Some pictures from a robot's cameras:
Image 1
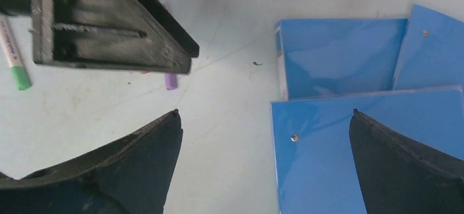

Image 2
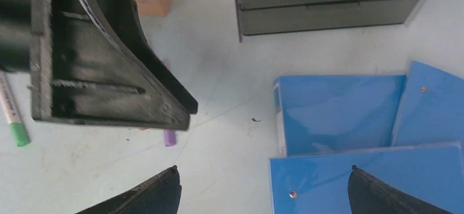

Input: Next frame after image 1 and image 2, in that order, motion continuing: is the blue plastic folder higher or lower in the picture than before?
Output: lower
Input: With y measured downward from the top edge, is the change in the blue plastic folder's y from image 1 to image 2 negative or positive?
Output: positive
